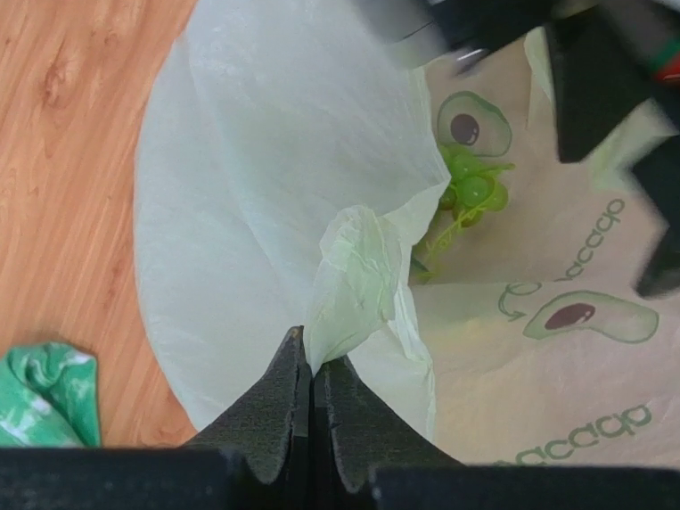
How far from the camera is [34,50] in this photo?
0.461 m

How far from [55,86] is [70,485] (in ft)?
1.633

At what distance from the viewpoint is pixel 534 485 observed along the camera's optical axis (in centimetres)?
3.2

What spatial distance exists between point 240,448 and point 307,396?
0.083ft

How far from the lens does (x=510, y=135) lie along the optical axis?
0.400 metres

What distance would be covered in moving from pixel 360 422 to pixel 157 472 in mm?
57

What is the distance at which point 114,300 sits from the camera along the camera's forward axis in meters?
0.435

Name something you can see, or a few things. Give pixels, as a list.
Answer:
- plastic bag (274,144)

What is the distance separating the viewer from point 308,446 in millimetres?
75

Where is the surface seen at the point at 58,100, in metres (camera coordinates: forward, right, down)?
(0.454, -0.226, -0.124)

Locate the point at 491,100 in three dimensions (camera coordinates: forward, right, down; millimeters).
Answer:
(404, 103, -106)

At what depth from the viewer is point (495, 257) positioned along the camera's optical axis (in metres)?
0.377

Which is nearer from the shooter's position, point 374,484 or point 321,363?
point 374,484

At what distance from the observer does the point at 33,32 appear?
462 millimetres

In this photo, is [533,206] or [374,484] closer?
[374,484]

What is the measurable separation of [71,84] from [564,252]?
388 mm

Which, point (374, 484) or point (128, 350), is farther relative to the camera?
point (128, 350)

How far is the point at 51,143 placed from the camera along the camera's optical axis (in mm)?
452
